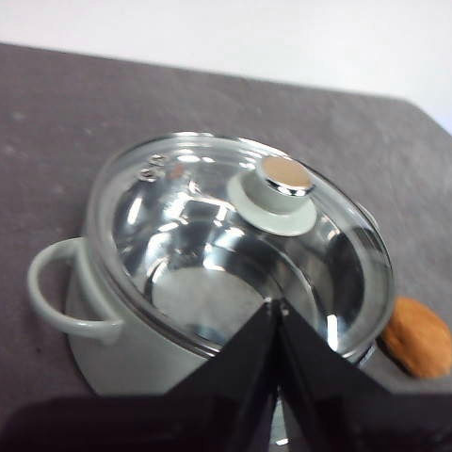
**Question:** Euclidean distance, fingertips → the potato at 418,336? Reply in plain English.
**Answer:** The distance from the fingertips to the potato at 418,336 is 0.348 m.

**Question:** For alignment with the lid at 204,236, what lateral step should the arm take? Reply in plain English.
**Answer:** Taken left-right from the claw, the lid at 204,236 is located 0.070 m left.

**Question:** Lateral offset direction of the pot at 129,354 relative to the TCP: left or right? Reply in plain English.
**Answer:** Relative to the end effector, the pot at 129,354 falls on the left.

**Question:** Along the approach direction, how far is the lid at 204,236 past the fingertips? Reply in plain English.
**Answer:** In the pointing direction, the distance still to close between the jaws and the lid at 204,236 is 0.275 m.

**Question:** From the camera, how far is the pot at 129,354? Reply in plain English.
**Answer:** The depth of the pot at 129,354 is 0.264 m.

